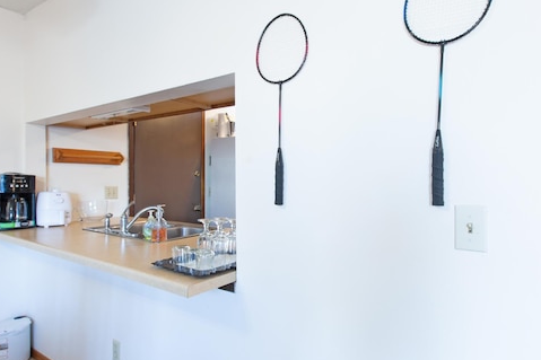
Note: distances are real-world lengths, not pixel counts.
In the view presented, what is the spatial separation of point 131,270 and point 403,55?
3.84 feet

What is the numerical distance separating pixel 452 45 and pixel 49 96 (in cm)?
245

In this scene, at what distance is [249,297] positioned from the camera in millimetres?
1223

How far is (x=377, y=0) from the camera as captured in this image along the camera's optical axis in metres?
0.92

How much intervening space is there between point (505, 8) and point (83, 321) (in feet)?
8.39

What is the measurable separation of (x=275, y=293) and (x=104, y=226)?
67.9 inches

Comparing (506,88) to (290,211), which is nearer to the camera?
(506,88)

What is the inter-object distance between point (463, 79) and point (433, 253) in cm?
46

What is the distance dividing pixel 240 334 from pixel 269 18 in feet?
3.94

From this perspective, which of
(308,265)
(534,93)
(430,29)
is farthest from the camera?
(308,265)

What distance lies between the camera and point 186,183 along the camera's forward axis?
114 inches

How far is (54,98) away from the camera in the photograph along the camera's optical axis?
2205 millimetres

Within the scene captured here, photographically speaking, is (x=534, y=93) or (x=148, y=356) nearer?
(x=534, y=93)

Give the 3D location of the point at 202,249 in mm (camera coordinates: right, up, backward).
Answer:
(-260, -273, -1263)

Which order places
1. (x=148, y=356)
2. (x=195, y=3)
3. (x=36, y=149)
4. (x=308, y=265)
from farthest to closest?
(x=36, y=149)
(x=148, y=356)
(x=195, y=3)
(x=308, y=265)

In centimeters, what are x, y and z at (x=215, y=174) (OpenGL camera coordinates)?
(-48, 5, -284)

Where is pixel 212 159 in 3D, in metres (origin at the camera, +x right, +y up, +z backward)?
(-0.50, 0.18, -2.84)

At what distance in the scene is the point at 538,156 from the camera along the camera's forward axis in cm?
69

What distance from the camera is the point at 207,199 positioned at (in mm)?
2864

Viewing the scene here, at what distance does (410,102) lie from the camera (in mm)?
868

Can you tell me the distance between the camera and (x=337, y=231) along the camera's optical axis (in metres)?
1.00

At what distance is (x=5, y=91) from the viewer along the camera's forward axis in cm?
247

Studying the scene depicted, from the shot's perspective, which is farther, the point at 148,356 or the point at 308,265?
the point at 148,356
